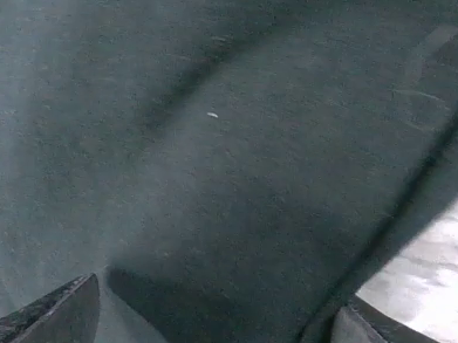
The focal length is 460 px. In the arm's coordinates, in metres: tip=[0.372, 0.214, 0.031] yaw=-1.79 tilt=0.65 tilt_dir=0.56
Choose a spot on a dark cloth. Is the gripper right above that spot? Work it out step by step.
Dark cloth: pixel (202, 129)
Where the gripper would land: (204, 285)
Offset right in the image ≈ -0.001 m
Offset up in the image ≈ 0.050 m
Image right, in the arm's axes = (cos(yaw), sin(yaw)) = (cos(-1.79), sin(-1.79)) = (-0.217, -0.976)
Image up, in the arm's axes = (-sin(yaw), cos(yaw)) = (0.976, -0.217)
Move = offset right · image right + offset up · image up = -0.001 · (-0.217, -0.976) + 0.050 · (0.976, -0.217) = (0.049, -0.010) m
New position = tip + move = (0.372, 0.214) + (0.049, -0.010) = (0.421, 0.204) m
Length of the move = √(0.049² + (-0.010)²) = 0.050 m
Lined up (within 0.02 m)? 0.050 ≥ 0.02, so no
